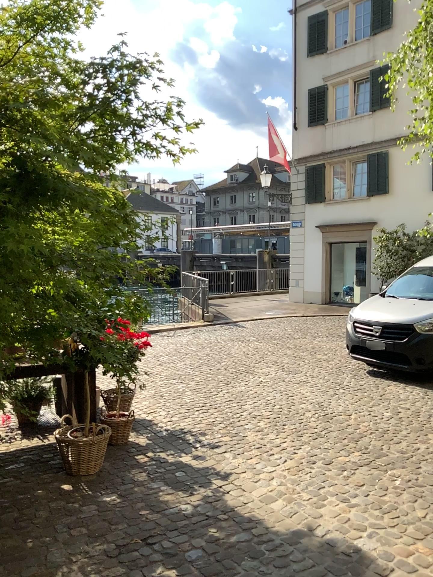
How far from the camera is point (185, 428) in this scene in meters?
4.76

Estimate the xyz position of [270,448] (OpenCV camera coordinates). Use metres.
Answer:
(0.46, 1.39, 4.10)

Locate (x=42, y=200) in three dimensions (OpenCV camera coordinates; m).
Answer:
(-0.73, -0.36, 1.99)

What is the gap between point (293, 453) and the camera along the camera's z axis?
13.0ft

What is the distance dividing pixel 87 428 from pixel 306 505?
1.86 metres

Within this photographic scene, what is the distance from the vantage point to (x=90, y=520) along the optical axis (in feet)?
9.55

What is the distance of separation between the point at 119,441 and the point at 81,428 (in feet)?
1.47

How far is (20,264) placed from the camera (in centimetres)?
220

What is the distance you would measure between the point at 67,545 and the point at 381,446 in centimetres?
262

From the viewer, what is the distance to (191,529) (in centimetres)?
279

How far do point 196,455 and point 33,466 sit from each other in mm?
1293

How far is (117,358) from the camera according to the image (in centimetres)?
280

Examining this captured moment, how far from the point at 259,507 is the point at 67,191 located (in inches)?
90.5

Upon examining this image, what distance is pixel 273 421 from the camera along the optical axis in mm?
4832

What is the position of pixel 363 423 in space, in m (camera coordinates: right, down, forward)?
(1.39, 1.31, 4.58)

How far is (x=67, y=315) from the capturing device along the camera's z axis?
2.57 meters

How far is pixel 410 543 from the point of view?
2615 mm
